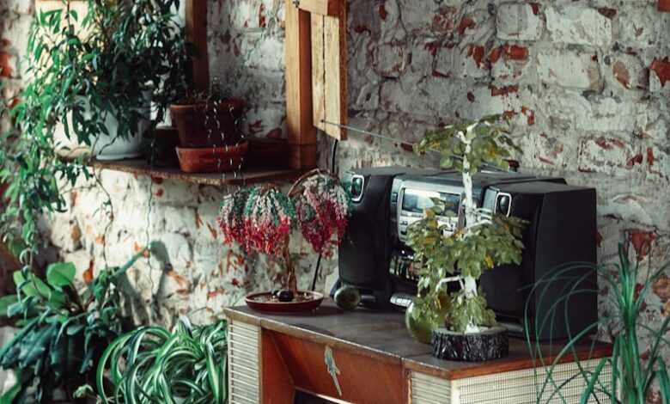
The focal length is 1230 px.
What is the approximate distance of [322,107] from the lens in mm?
4094

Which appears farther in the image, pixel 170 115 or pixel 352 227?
pixel 170 115

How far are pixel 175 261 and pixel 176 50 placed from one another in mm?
854

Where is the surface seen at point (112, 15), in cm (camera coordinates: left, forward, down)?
(86, 476, -72)

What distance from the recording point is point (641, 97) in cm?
321

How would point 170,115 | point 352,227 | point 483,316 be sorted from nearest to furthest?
1. point 483,316
2. point 352,227
3. point 170,115

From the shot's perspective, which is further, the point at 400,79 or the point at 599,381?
the point at 400,79

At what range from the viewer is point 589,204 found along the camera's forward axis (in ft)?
10.4

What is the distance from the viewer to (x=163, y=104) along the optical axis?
15.4 feet

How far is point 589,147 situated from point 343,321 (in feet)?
2.72

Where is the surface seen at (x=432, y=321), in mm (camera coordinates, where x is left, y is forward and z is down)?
(-241, 3057, 297)

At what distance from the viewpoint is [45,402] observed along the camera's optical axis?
500 centimetres

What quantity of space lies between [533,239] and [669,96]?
51 cm

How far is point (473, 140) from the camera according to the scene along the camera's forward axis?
3.04 metres

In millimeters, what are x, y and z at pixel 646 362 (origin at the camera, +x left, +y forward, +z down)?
(-819, 3246, 421)

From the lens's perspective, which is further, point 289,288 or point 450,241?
point 289,288

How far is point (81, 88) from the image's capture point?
454 cm

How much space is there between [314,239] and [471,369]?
0.77 meters

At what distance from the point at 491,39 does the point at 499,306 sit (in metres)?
0.85

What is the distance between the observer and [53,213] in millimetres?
5703

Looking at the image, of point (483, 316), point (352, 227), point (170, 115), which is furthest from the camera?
point (170, 115)

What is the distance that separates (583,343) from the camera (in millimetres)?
3180

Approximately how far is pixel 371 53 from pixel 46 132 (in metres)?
1.57
